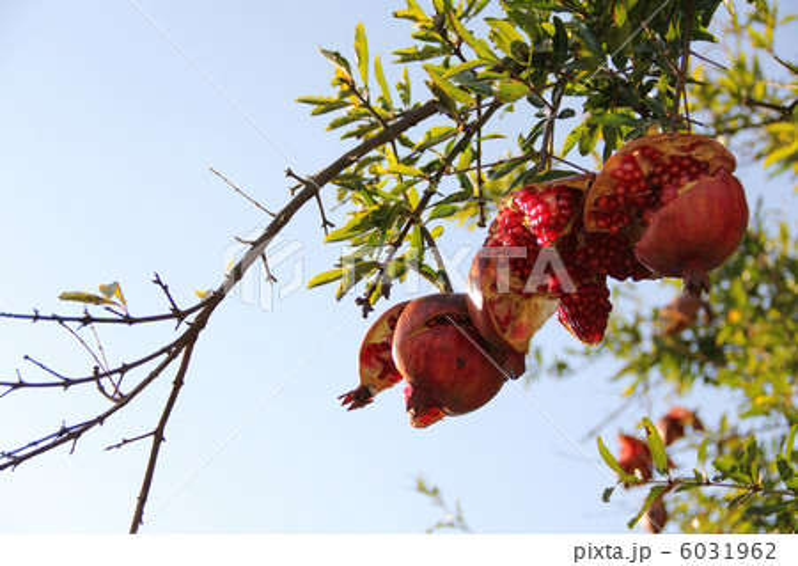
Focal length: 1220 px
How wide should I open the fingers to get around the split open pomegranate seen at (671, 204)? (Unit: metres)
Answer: ~0.078 m
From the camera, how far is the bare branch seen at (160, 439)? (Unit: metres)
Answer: ~0.757 m
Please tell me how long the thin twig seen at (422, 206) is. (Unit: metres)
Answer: ~0.167 m
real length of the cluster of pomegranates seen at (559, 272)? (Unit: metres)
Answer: ~0.244 m
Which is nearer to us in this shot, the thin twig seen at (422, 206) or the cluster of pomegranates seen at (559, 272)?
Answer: The cluster of pomegranates
